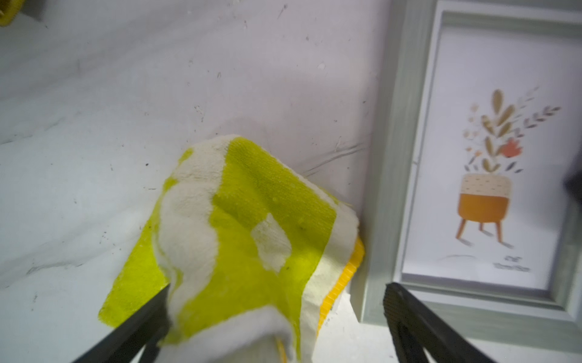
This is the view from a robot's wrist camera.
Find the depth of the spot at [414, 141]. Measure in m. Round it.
Approximately 0.13m.
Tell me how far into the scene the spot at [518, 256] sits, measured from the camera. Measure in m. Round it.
0.13m.
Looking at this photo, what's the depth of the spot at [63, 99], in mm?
That's 148mm.
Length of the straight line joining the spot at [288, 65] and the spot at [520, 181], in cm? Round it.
Roughly 16cm in a straight line.
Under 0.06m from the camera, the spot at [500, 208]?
no
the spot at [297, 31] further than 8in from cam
no
